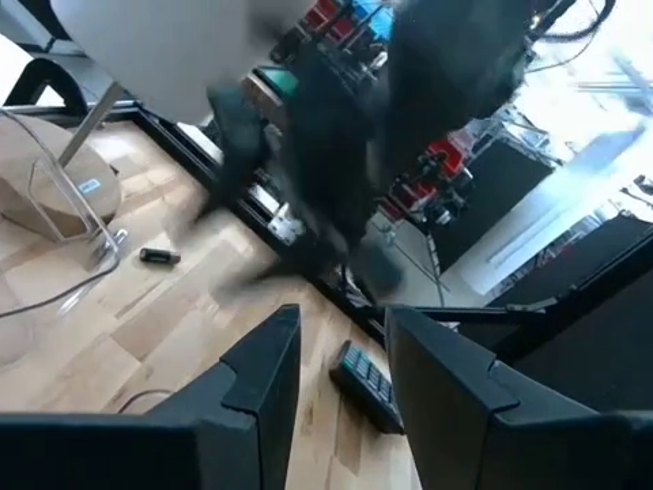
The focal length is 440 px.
### What's the depth of the surface at 313,134 in this frame in cm?
around 25.1 cm

### Report the depth value at the surface at 104,358. In cm, please.
around 36.1 cm

### Say the depth of the surface at 429,409. In cm, please.
around 8.0 cm

### What is the distance between the surface at 569,112 and the surface at 313,134, measured point to point in cm?
around 506.2 cm

